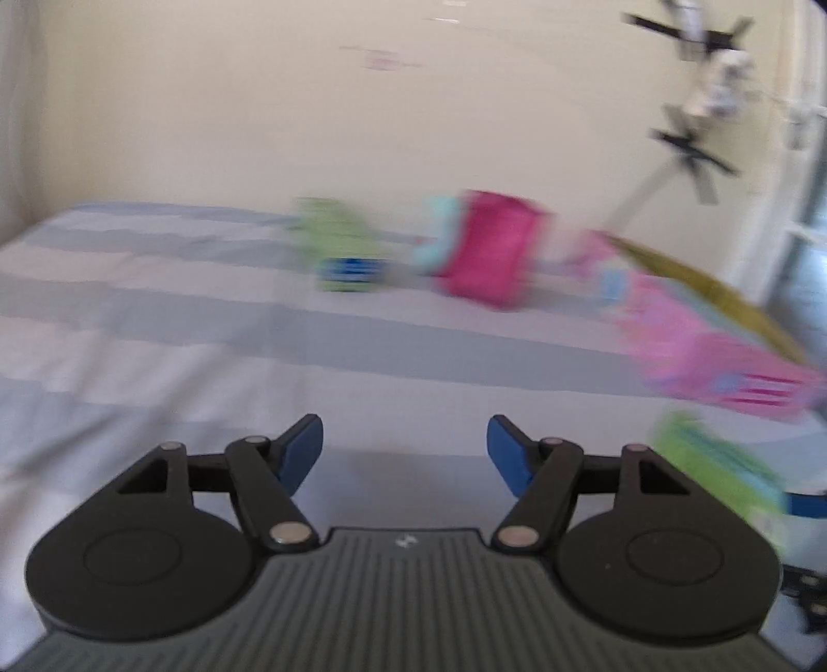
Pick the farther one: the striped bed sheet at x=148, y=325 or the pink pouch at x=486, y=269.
The pink pouch
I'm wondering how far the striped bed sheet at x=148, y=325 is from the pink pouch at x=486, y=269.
0.259 meters
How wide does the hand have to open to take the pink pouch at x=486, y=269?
0.057 meters
